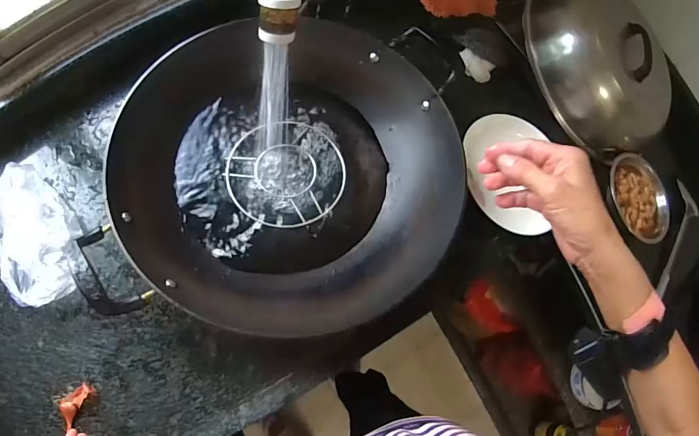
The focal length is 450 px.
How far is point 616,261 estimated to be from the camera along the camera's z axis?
308 mm

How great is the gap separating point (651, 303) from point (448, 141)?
33.7cm

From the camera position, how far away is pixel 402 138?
62.0cm

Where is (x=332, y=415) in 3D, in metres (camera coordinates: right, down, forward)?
(-0.040, 0.600, 1.268)

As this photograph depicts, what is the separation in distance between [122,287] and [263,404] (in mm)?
232

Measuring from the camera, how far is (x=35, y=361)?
45.0 cm

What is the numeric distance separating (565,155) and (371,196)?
32.7 cm

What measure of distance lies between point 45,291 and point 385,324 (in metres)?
0.444

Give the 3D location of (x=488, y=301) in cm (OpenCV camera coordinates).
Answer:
(38.1, 21.4, 114.9)

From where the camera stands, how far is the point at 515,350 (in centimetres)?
115.2

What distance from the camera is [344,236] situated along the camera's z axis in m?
0.587

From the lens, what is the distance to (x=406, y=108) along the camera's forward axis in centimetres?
61.5

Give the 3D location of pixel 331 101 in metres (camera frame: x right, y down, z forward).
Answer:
(-0.023, -0.178, 0.663)

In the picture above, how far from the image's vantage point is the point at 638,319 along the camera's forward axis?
0.308 metres

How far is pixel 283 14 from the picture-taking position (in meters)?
0.436

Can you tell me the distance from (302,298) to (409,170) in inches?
9.00

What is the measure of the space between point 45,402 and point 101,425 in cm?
8.5

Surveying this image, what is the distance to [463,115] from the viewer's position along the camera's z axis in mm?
689
